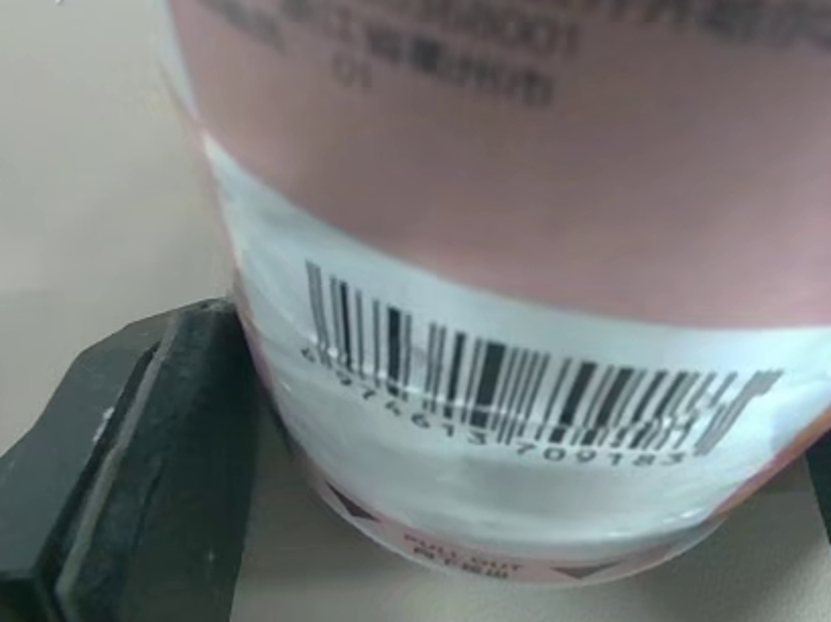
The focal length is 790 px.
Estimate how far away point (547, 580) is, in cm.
7.2
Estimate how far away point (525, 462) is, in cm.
5.9
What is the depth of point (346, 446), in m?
0.067
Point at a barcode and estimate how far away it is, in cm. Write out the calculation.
Location: (510, 393)
Edge pixels: (314, 331), (732, 427)
Size in the image = sqrt((732 - 314)^2 + (427 - 331)^2) = 429 px
Real size ≈ 3.0 cm
Depth = focal length * real size / size in the image = 790 * 3.0 / 429 = 5.5 cm
